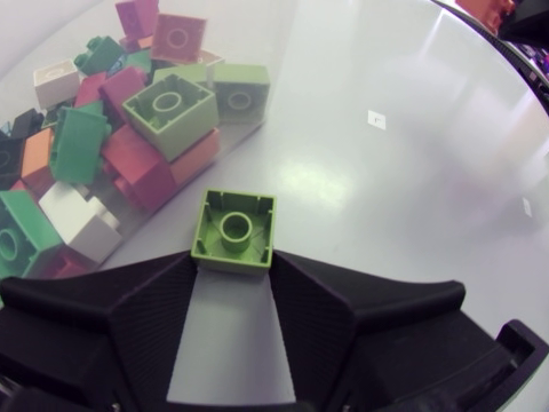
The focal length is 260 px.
point (x=213, y=342) distance to camera:
4.0 in
nearer item, point (x=323, y=24) vs point (x=252, y=293):
point (x=252, y=293)
point (x=227, y=129) camera distance:
4.9 in
depth at point (x=294, y=180):
5.6 in
real distance point (x=294, y=180) to point (x=227, y=129):
1.8 in
point (x=268, y=153) depth from viewpoint:
5.9 in
point (x=212, y=148) depth:
5.0 in
